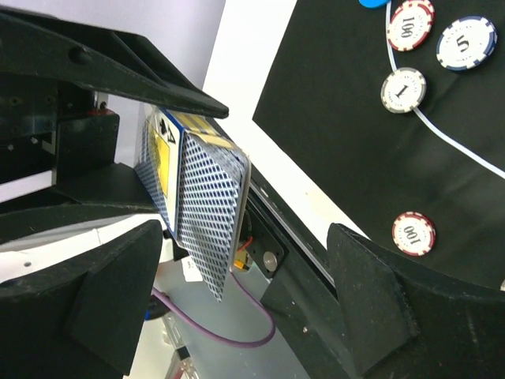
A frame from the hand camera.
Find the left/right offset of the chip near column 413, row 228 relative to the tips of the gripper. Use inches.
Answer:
Around 6.3 in right.
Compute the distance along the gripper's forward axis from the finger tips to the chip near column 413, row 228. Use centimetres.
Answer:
8.1 cm.
